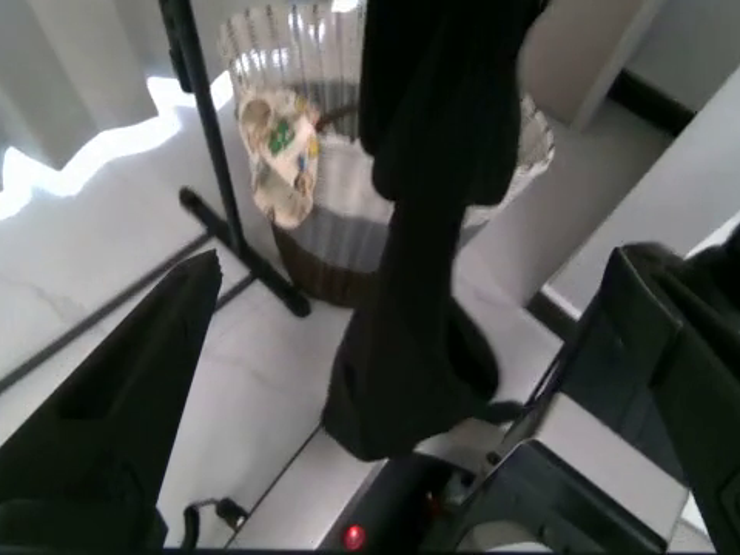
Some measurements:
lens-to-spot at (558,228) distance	46.9 in
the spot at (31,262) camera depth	39.3 in
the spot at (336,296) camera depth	38.7 in
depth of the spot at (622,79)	54.3 in
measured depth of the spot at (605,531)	15.9 in
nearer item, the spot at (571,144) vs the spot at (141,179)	The spot at (141,179)
